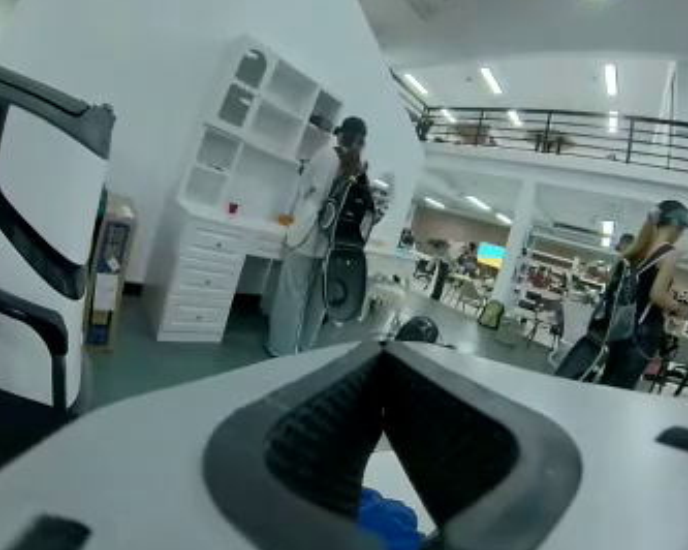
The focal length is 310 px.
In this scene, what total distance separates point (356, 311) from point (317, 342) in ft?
1.76

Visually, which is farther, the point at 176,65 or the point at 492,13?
the point at 492,13

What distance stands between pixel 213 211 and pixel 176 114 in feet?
2.21

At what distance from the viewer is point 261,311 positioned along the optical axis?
8.643 ft

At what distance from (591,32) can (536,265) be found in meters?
4.26

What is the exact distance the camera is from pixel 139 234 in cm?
187.2

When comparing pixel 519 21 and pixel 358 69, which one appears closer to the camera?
pixel 358 69

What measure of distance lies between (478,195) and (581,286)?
2516mm

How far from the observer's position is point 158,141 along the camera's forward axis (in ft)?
5.54

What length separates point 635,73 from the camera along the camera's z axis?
3.45 metres

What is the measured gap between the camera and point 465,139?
5339 millimetres

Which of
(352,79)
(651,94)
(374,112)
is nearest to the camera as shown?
(352,79)

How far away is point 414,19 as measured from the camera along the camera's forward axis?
516.9cm

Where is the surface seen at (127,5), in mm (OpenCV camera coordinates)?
(-1339, -1442, 1180)

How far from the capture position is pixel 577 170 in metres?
3.55

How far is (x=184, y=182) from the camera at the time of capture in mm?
1748

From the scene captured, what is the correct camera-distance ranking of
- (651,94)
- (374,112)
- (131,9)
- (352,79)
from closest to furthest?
(131,9)
(352,79)
(374,112)
(651,94)

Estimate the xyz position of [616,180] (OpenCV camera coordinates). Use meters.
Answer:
(3.766, -1.085, 3.226)

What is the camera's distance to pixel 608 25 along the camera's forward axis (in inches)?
117.60

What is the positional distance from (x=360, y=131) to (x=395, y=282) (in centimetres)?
192.3

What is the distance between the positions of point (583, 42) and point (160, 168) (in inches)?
252.38

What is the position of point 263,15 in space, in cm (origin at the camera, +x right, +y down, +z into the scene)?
(-63.4, -178.7, 168.7)

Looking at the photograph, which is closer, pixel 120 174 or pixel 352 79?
pixel 120 174
